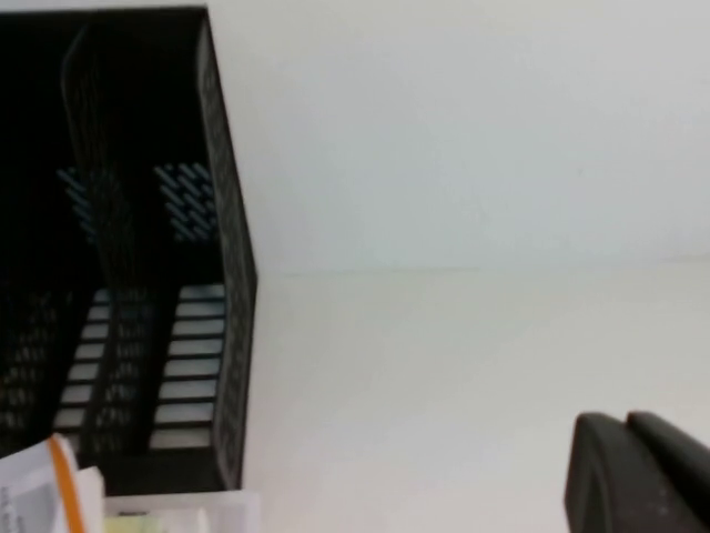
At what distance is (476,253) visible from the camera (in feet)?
2.226

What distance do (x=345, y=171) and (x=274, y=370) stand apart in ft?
0.623

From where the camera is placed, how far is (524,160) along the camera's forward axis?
61.2cm

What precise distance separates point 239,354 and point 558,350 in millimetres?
283

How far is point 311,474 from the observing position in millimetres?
513

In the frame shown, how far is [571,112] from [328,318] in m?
0.282

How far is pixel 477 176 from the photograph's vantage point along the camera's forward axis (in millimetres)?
620

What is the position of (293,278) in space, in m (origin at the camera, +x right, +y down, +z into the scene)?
(-0.060, -0.003, 0.677)

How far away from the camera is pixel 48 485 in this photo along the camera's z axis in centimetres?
37.5

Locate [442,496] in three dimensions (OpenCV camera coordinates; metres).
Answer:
(0.066, 0.159, 0.498)

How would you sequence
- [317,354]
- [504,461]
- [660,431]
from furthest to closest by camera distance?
1. [317,354]
2. [504,461]
3. [660,431]

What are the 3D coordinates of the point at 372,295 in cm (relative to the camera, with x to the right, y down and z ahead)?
(1.9, 1.5, 65.7)

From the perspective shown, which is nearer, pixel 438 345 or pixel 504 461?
pixel 504 461

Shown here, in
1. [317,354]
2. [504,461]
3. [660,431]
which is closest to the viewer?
[660,431]

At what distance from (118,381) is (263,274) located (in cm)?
21.7

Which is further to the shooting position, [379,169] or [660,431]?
[379,169]

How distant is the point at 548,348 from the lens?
1.987 ft

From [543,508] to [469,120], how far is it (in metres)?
0.320

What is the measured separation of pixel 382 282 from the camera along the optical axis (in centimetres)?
67.0

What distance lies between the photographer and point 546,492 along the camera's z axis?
500 mm

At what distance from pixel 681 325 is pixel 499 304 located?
0.537 ft

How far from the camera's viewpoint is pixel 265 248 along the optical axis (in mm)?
662
